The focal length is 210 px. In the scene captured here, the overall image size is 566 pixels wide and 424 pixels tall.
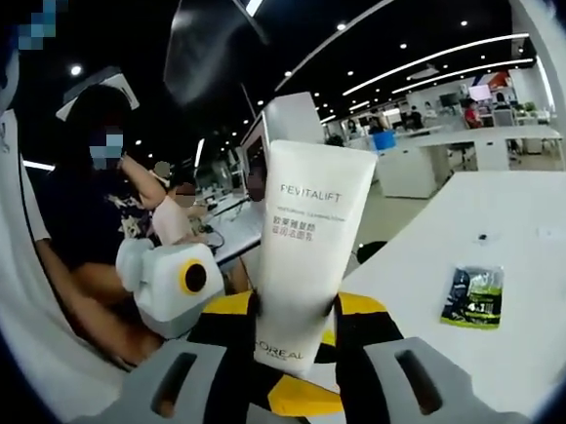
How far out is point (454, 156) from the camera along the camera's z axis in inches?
101.16

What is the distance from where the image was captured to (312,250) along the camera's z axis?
8.4 cm

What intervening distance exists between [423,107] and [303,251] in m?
6.306

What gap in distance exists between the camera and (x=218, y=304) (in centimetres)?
9.1

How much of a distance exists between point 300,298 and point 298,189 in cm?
5.0

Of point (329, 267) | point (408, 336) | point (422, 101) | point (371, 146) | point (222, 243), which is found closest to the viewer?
point (329, 267)

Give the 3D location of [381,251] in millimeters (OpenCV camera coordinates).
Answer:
(265, 111, 510)

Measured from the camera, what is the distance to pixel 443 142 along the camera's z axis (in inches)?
68.31

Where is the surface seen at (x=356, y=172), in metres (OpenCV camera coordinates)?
(0.028, -0.015, 0.075)

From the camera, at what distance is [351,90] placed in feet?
15.529

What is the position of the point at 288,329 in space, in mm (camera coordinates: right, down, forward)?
(2, 62, 96)

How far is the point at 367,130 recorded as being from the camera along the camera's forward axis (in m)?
4.730

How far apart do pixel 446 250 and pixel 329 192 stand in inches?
19.32

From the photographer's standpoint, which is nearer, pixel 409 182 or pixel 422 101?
pixel 409 182

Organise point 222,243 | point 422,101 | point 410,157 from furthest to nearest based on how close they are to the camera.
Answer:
point 422,101
point 410,157
point 222,243

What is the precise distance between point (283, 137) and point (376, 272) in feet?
15.388

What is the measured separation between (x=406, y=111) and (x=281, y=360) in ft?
20.191

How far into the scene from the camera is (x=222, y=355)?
0.054 meters

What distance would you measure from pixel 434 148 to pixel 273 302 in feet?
10.479

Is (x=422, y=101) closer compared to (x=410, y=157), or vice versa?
(x=410, y=157)

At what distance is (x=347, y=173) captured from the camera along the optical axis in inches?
2.98

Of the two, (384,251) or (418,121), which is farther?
(418,121)

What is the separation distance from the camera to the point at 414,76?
393.4 cm
